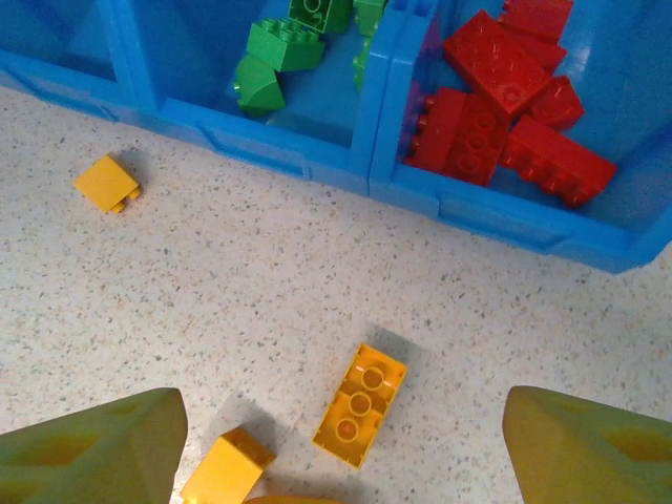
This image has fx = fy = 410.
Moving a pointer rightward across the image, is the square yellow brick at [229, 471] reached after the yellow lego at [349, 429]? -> no
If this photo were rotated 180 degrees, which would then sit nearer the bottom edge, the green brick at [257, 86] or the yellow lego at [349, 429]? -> the green brick
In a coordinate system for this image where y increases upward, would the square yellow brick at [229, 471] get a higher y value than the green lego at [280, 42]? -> no
